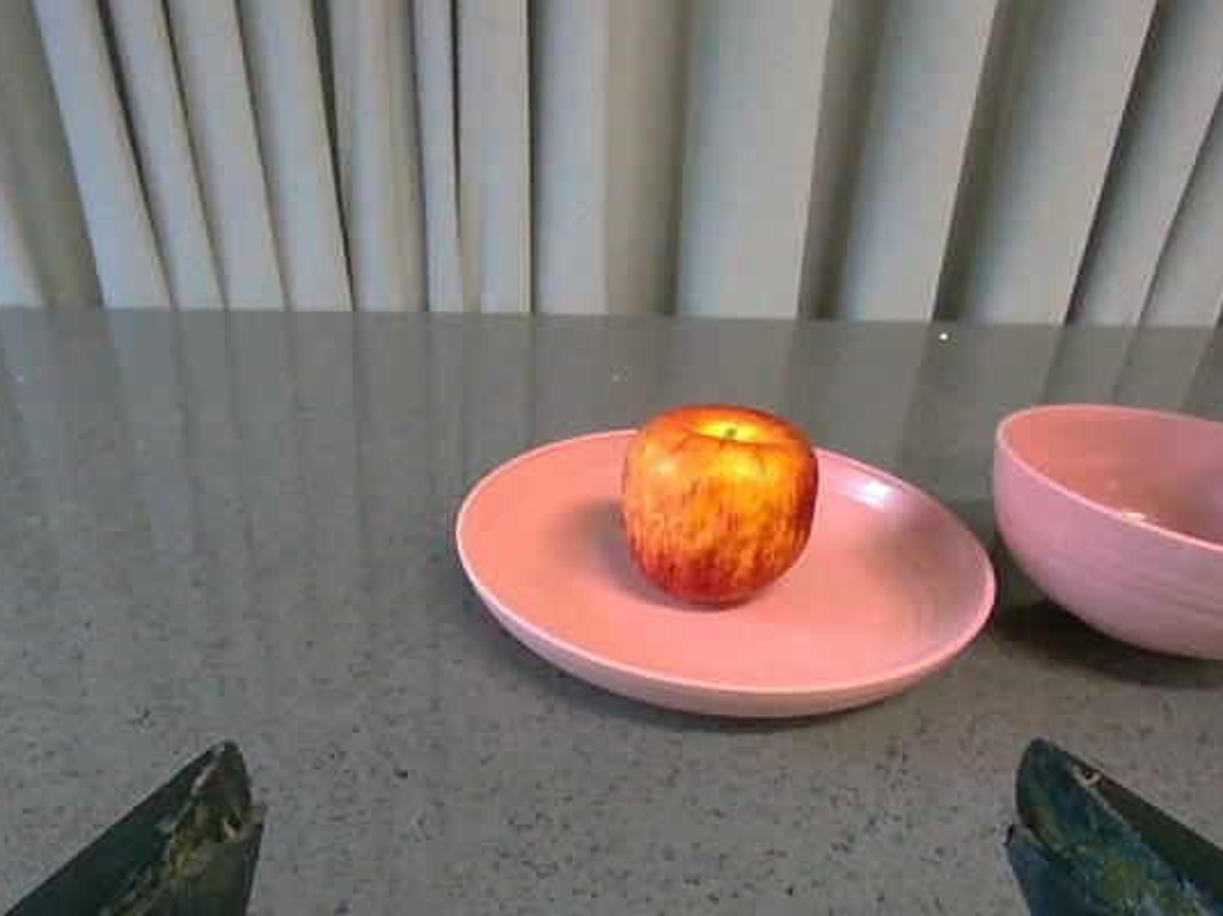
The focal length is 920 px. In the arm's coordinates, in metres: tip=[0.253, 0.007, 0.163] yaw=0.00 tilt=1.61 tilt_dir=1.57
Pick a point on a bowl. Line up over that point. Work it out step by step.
Bowl: at (1093, 463)
Spot straight below the gripper: below the picture
Gap right in the picture ≈ 0.226 m
Gap up in the picture ≈ 0.269 m
Picture right, in the arm's axes = (cos(yaw), sin(yaw)) = (cos(0.00), sin(0.00)) = (1.000, 0.000)
Picture up, in the arm's axes = (-sin(yaw), cos(yaw)) = (0.000, 1.000)
Move = gap right × picture right + gap up × picture up = 0.226 × (1.000, 0.000) + 0.269 × (0.000, 1.000) = (0.226, 0.269) m
New position = tip + move = (0.253, 0.007) + (0.226, 0.269) = (0.479, 0.276) m
Distance to move = √(0.226² + 0.269²) = 0.351 m
Lined up before moving (within 0.02 m)? 0.351 ≥ 0.02, so no
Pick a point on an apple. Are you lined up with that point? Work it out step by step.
Apple: at (722, 479)
Spot straight below the gripper: below the picture
Gap right in the picture ≈ 0.056 m
Gap up in the picture ≈ 0.197 m
Picture right, in the arm's axes = (cos(yaw), sin(yaw)) = (cos(0.00), sin(0.00)) = (1.000, 0.000)
Picture up, in the arm's axes = (-sin(yaw), cos(yaw)) = (0.000, 1.000)
Move = gap right × picture right + gap up × picture up = 0.056 × (1.000, 0.000) + 0.197 × (0.000, 1.000) = (0.056, 0.197) m
New position = tip + move = (0.253, 0.007) + (0.056, 0.197) = (0.309, 0.204) m
Distance to move = √(0.056² + 0.197²) = 0.205 m
Lined up (within 0.02 m)? 0.205 ≥ 0.02, so no
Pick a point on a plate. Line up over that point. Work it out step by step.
Plate: at (885, 596)
Spot straight below the gripper: below the picture
Gap right in the picture ≈ 0.128 m
Gap up in the picture ≈ 0.216 m
Picture right, in the arm's axes = (cos(yaw), sin(yaw)) = (cos(0.00), sin(0.00)) = (1.000, 0.000)
Picture up, in the arm's axes = (-sin(yaw), cos(yaw)) = (0.000, 1.000)
Move = gap right × picture right + gap up × picture up = 0.128 × (1.000, 0.000) + 0.216 × (0.000, 1.000) = (0.128, 0.216) m
New position = tip + move = (0.253, 0.007) + (0.128, 0.216) = (0.381, 0.223) m
Distance to move = √(0.128² + 0.216²) = 0.251 m
Lined up before moving (within 0.02 m)? 0.251 ≥ 0.02, so no
